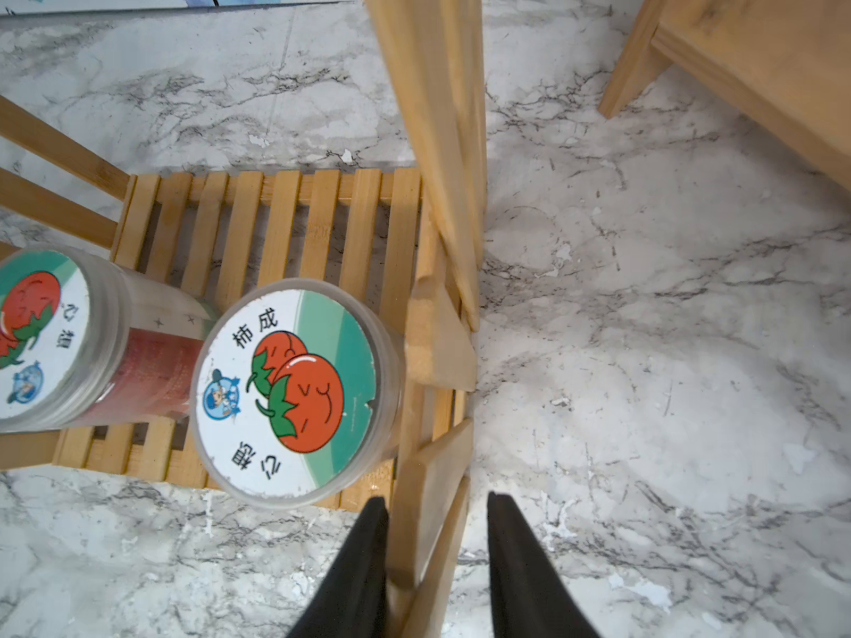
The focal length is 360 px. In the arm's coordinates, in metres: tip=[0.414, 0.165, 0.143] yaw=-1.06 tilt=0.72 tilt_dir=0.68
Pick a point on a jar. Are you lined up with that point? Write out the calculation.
Jar: at (78, 342)
Going straight down, the gripper lands at: (432, 520)
Offset right in the picture ≈ -0.164 m
Offset up in the picture ≈ 0.053 m
Picture right, in the arm's axes = (cos(yaw), sin(yaw)) = (cos(-1.06), sin(-1.06)) = (0.489, -0.872)
Picture up, in the arm's axes = (-sin(yaw), cos(yaw)) = (0.872, 0.489)
Move = offset right * picture right + offset up * picture up = -0.164 * (0.489, -0.872) + 0.053 * (0.872, 0.489) = (-0.034, 0.169) m
Target = tip + move = (0.414, 0.165) + (-0.034, 0.169) = (0.380, 0.334) m
Length of the move = sqrt((-0.034)^2 + 0.169^2) = 0.172 m
Lined up (within 0.02 m)? 0.172 >= 0.02, so no
